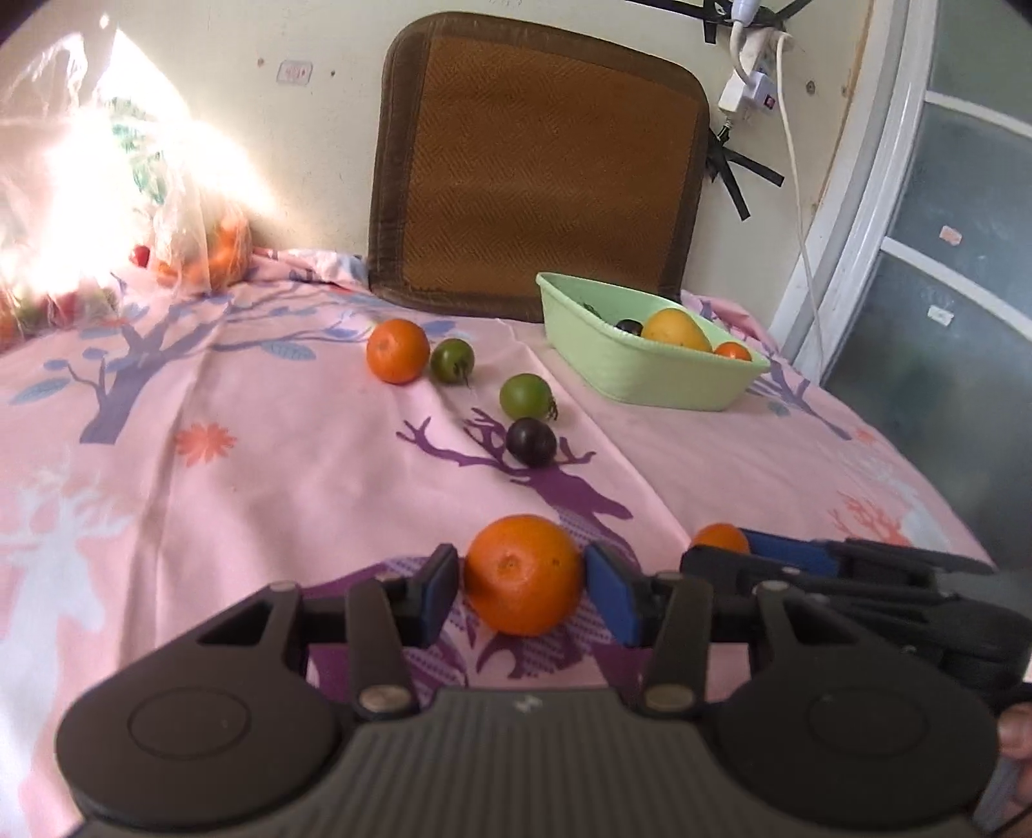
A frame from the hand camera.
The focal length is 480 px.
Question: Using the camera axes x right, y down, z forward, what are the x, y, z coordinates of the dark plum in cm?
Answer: (0.2, 0.0, 23.4)

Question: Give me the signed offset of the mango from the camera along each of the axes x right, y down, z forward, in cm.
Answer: (11.8, -9.3, 36.2)

